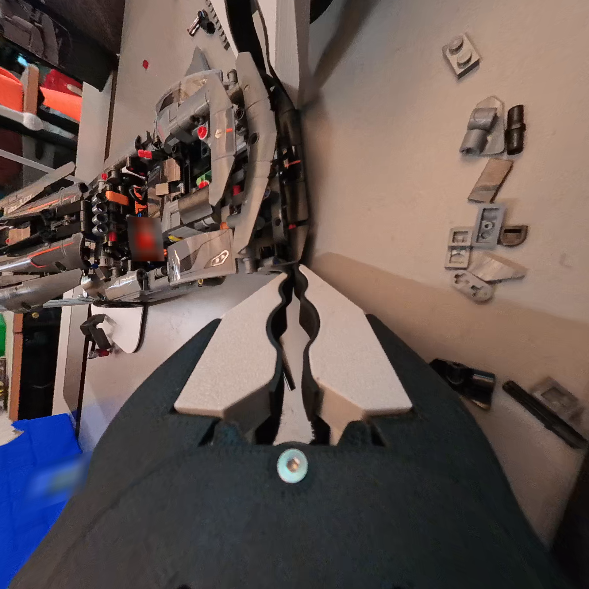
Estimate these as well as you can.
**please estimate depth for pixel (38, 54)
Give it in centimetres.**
31.8 centimetres

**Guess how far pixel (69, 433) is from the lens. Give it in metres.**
0.410 metres

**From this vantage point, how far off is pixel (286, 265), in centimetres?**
13.9 centimetres

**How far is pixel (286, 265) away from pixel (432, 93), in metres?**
0.103 metres

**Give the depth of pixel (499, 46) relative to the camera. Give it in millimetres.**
97 millimetres

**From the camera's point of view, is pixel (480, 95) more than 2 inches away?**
yes

